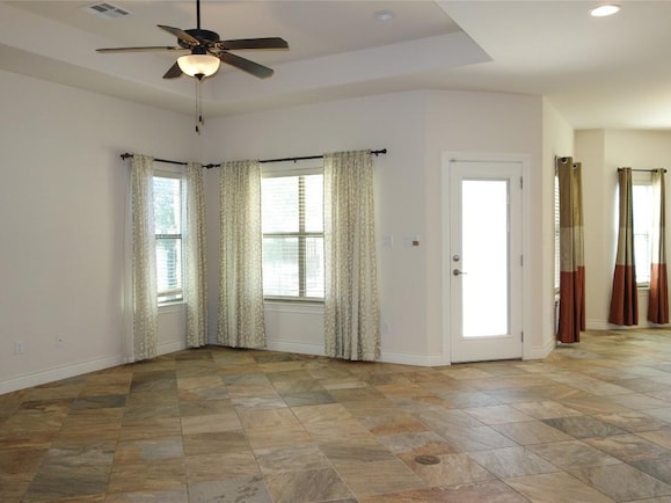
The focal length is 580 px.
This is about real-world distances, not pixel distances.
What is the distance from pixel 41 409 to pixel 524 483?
12.1ft

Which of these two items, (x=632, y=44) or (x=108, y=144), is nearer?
(x=632, y=44)

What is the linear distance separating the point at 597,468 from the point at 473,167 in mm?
3380

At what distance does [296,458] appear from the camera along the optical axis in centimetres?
359

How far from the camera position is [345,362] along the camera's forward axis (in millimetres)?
6162

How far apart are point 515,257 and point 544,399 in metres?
1.80

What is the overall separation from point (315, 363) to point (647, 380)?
3200mm

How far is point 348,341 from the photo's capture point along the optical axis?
6170mm

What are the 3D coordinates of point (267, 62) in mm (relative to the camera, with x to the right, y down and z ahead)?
(-694, -1923, 5839)

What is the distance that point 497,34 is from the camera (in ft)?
14.1

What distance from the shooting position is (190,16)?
15.3 ft

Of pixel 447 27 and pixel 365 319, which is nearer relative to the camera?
pixel 447 27

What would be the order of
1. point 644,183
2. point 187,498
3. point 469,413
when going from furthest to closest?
1. point 644,183
2. point 469,413
3. point 187,498

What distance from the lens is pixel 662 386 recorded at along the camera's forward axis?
5199 mm

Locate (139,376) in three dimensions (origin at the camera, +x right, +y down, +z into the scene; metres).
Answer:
(-1.93, 1.23, 5.66)

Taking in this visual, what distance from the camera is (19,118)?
5143mm

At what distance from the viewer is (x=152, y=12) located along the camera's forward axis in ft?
15.0

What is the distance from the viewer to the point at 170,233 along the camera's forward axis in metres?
6.77

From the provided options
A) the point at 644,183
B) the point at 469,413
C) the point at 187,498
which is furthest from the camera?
the point at 644,183

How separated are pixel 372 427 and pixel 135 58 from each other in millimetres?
4073

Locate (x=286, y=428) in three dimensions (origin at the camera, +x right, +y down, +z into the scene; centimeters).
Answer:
(-35, 127, 414)

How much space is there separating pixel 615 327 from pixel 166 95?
22.2 feet

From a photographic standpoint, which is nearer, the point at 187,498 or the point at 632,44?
the point at 187,498
